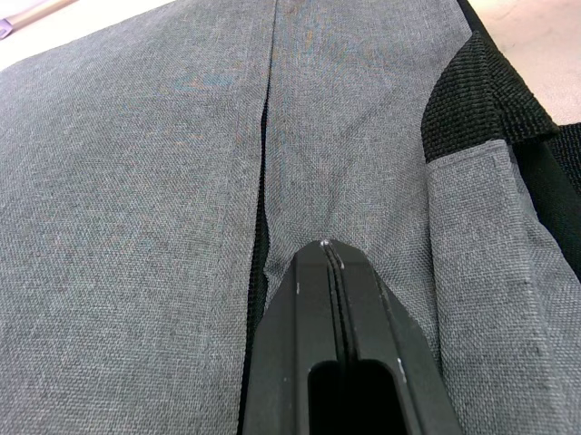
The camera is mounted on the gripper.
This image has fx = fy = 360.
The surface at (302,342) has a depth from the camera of 6.0 cm.
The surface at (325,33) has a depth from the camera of 14.9 cm.
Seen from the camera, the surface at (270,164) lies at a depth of 11.5 cm.
